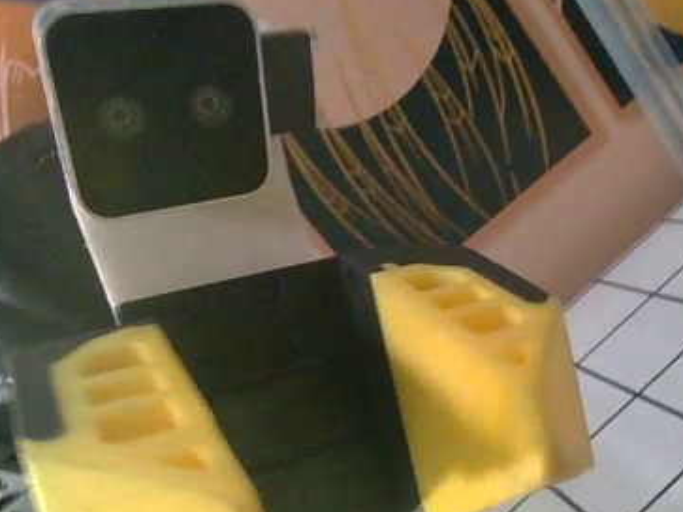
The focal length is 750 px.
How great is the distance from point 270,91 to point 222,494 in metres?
0.105

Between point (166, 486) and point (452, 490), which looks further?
point (452, 490)

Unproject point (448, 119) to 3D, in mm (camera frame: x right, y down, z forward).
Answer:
(113, -142, 784)

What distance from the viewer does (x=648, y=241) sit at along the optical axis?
0.760m

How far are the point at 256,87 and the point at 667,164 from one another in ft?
2.529

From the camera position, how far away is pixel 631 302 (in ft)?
2.238

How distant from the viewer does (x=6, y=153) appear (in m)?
0.229

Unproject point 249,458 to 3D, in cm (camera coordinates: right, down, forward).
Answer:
(-2.1, 4.6, 16.7)

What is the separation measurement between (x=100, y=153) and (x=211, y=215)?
2.6 centimetres

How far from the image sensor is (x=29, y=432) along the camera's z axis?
10.7 centimetres

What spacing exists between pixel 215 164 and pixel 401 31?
0.638 meters

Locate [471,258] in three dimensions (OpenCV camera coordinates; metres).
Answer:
(0.029, 0.001, 0.164)

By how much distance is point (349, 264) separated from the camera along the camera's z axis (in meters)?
0.171

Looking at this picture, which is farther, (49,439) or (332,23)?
(332,23)

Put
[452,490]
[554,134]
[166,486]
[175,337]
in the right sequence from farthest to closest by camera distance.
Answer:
[554,134]
[175,337]
[452,490]
[166,486]

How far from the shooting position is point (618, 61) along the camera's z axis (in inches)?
31.83

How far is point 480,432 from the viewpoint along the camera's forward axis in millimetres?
125

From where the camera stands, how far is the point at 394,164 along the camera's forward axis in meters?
0.777

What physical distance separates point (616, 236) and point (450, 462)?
0.748 m

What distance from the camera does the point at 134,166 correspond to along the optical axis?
165 mm

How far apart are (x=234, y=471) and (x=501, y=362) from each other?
0.046 metres

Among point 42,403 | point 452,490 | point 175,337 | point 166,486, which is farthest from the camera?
point 175,337

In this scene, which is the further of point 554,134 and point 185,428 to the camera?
point 554,134
